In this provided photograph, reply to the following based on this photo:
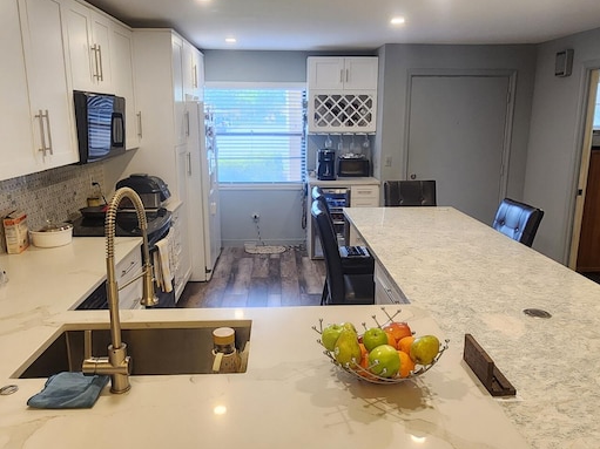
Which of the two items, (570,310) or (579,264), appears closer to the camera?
(570,310)

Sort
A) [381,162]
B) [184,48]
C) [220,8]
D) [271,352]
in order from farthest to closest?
[381,162]
[184,48]
[220,8]
[271,352]

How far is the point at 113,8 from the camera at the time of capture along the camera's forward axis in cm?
354

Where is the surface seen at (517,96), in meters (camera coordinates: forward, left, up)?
(5.32, -2.32, 1.36)

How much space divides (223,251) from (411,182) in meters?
2.64

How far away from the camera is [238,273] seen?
5146mm

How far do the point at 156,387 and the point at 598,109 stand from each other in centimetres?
771

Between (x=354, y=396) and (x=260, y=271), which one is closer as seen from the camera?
(x=354, y=396)

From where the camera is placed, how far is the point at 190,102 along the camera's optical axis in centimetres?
453

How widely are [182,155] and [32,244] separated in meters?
1.80

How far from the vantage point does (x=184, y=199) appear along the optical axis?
4407 millimetres

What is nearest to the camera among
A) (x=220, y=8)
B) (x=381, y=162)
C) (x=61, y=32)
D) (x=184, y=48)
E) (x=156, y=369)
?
(x=156, y=369)

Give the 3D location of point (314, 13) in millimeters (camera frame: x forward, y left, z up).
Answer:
(3647, -103, 1538)

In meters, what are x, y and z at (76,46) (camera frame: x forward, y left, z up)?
(2.85, 1.27, 1.02)

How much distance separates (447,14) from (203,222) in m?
2.76

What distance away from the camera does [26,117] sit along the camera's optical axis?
224 cm

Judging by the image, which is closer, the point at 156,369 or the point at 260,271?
the point at 156,369

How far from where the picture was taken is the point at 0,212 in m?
2.58

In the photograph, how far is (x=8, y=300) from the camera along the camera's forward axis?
6.34 feet

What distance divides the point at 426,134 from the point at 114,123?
133 inches

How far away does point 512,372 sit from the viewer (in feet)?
4.54

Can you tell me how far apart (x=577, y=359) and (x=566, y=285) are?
2.41ft

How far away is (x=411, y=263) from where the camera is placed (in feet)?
7.93
